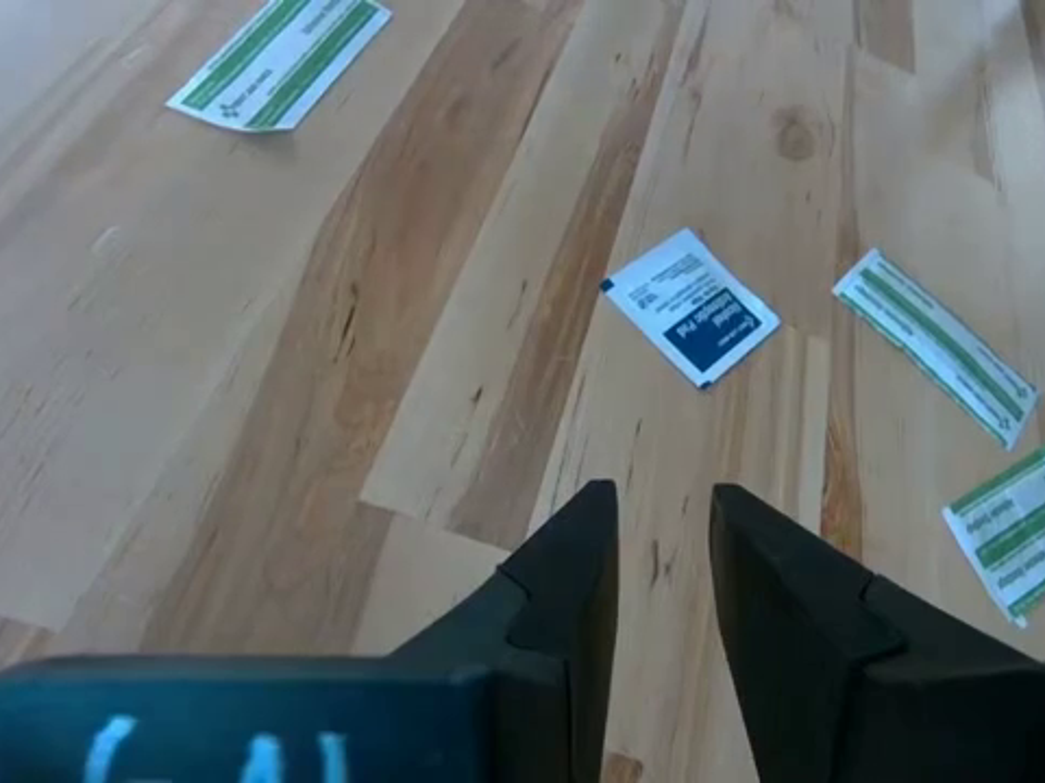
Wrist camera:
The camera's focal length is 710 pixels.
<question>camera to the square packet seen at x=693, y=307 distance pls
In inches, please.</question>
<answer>approx. 9.7 in</answer>
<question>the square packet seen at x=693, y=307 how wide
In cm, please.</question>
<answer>approx. 5.1 cm</answer>
